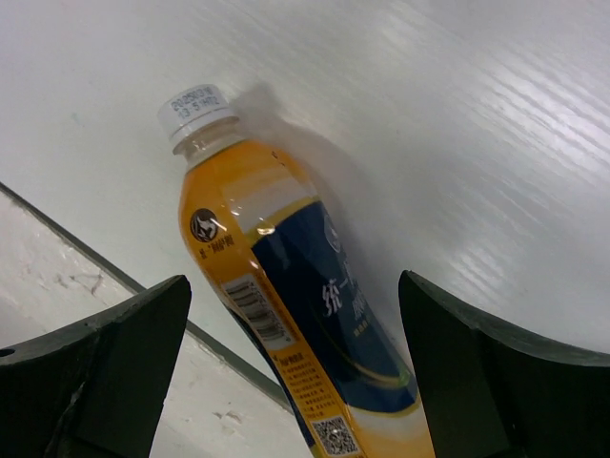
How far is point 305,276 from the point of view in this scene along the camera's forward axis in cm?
13.9

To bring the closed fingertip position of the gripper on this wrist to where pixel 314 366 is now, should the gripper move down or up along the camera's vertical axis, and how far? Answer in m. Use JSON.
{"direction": "down", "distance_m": 0.035}

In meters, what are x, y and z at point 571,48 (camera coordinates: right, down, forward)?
(0.099, -0.069, 0.139)

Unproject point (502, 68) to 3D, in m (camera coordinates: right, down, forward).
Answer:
(0.077, -0.065, 0.147)

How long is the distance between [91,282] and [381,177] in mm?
205

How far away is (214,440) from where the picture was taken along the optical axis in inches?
10.61

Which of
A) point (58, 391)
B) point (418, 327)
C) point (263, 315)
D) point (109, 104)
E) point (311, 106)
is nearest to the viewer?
point (58, 391)

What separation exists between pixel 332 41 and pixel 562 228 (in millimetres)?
128

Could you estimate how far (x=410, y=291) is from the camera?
0.132 metres

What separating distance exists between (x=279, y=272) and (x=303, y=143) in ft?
0.234

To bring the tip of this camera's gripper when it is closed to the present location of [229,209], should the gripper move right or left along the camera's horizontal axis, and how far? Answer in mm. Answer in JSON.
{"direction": "left", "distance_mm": 23}

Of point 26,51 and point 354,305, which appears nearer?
point 354,305

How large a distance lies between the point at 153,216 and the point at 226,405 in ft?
0.448

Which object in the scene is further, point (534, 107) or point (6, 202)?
point (6, 202)

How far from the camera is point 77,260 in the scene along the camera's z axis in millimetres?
249

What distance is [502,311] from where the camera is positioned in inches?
7.10

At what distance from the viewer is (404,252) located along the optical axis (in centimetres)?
18.4

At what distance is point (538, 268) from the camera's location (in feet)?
0.555

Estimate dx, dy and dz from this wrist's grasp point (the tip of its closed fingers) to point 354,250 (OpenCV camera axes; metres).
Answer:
(0.029, -0.010, 0.042)

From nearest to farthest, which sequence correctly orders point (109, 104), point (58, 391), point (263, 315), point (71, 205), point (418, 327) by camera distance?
point (58, 391), point (418, 327), point (263, 315), point (109, 104), point (71, 205)

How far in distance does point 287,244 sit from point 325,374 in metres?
0.056

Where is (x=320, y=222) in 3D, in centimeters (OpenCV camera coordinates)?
(0.5, -0.3, 14.4)

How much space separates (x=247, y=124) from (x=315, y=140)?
0.035m

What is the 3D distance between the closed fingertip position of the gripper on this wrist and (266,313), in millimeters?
16

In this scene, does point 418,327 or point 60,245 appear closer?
point 418,327

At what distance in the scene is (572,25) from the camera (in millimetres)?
137

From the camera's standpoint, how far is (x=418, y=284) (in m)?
0.125
